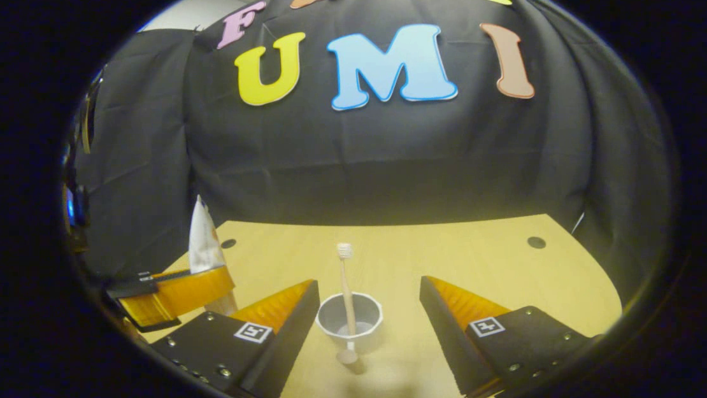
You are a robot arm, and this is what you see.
measured depth of the spot at (213, 138)	71.9 centimetres
measured depth of the spot at (351, 138)	58.2 centimetres
measured depth of the spot at (246, 195)	75.7 centimetres
